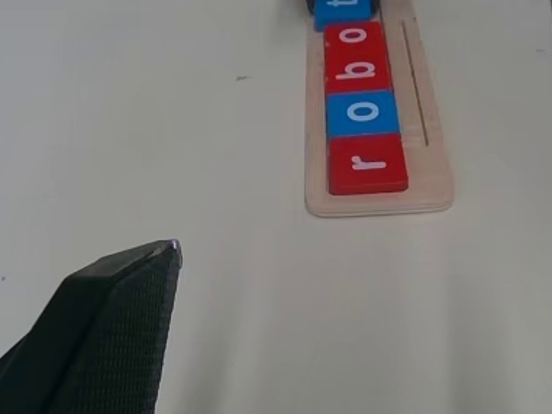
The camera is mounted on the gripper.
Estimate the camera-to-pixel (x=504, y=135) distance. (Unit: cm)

Around 24.9 centimeters

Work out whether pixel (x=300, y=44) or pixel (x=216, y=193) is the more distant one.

Pixel (x=300, y=44)

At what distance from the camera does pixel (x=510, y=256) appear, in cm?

Around 20.7 centimeters

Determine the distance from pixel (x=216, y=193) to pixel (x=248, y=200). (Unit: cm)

Around 1.5 centimeters

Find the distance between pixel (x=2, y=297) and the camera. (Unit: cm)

Around 22.8 centimeters

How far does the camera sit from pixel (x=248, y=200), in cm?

Around 24.4 centimeters

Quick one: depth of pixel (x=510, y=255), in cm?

Around 20.8 centimeters

